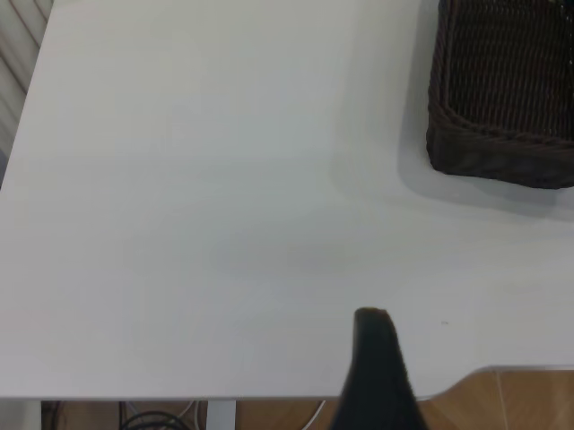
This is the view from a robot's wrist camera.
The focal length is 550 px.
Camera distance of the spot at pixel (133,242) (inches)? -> roughly 20.2 inches
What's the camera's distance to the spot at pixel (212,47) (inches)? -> roughly 24.1 inches
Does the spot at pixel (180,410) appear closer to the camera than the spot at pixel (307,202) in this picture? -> nope
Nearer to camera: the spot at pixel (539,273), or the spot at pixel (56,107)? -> the spot at pixel (539,273)
